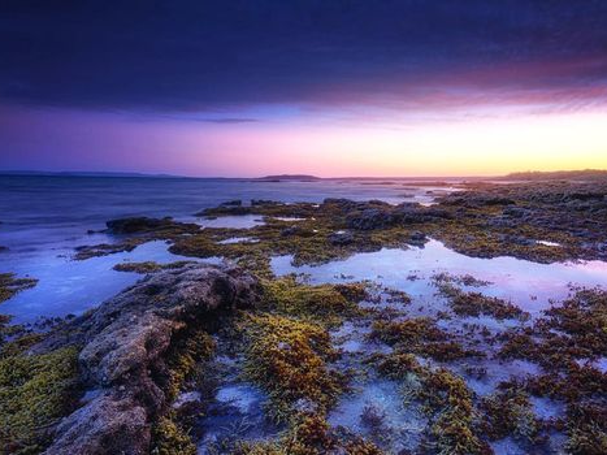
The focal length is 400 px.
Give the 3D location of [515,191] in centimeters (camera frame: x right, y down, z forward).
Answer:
(4030, -674, 7344)

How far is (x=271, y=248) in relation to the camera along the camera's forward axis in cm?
2563

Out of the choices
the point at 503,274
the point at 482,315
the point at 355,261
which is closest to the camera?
the point at 482,315

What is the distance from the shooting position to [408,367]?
941 cm

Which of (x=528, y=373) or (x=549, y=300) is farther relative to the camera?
(x=549, y=300)

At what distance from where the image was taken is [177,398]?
28.0 ft

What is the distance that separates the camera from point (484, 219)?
115ft

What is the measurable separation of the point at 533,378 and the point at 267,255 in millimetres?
16817

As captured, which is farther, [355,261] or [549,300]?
[355,261]

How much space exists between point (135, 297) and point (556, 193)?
2495 inches

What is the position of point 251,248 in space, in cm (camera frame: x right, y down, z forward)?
(-326, 139, 2576)

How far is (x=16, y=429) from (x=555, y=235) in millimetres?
28947

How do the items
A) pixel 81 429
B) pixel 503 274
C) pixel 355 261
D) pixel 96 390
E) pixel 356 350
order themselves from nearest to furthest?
pixel 81 429 < pixel 96 390 < pixel 356 350 < pixel 503 274 < pixel 355 261

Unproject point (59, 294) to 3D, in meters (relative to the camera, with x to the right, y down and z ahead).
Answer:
(-10.11, 2.79, 17.09)

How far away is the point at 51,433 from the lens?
23.8ft

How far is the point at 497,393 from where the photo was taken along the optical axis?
8.36 m

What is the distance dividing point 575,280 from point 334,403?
1368 cm

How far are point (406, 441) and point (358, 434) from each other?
34.1 inches

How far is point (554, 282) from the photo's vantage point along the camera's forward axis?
16131mm

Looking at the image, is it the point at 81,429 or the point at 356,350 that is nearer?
the point at 81,429

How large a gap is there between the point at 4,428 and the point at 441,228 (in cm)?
2893

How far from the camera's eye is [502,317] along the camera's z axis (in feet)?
41.0

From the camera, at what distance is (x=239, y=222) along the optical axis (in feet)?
137
